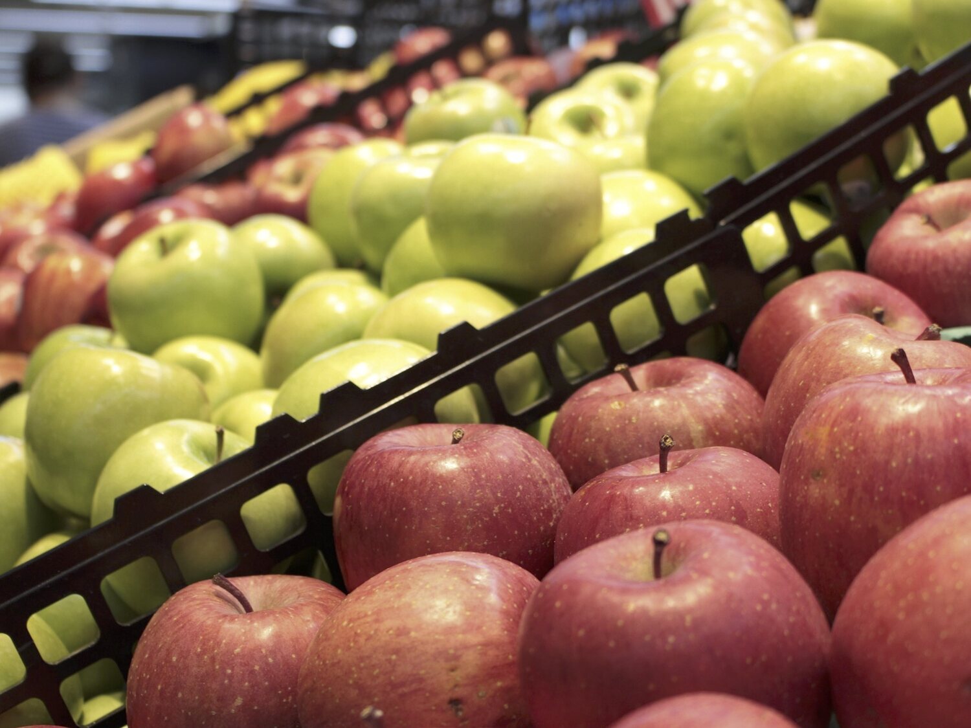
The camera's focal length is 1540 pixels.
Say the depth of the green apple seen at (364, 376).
644 mm.
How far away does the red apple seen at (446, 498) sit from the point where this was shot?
530 mm.
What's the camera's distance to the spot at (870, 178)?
718 mm.
